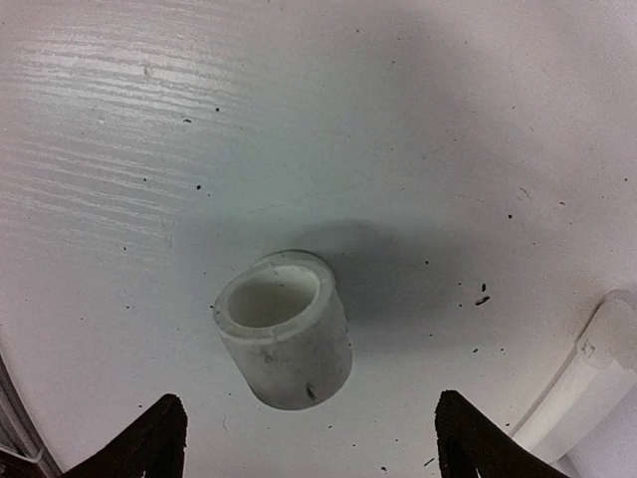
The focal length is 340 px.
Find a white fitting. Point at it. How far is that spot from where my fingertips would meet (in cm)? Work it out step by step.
Where the fingertips would meet: pixel (318, 411), depth ≈ 9.4 cm
White fitting: pixel (288, 333), depth ≈ 7.6 cm
Ahead = object depth - fingertip depth = 7.6 - 9.4 = -1.8 cm
Right of the fingertips ≈ -0.7 cm
Down from the fingertips ≈ -3.0 cm
Distance = √(ahead² + right² + down²) = √((-1.8)² + (-0.7)² + (-3.0)²) = 3.6 cm
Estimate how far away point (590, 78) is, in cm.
10.6
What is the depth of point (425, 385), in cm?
18.6
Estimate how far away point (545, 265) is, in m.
0.153
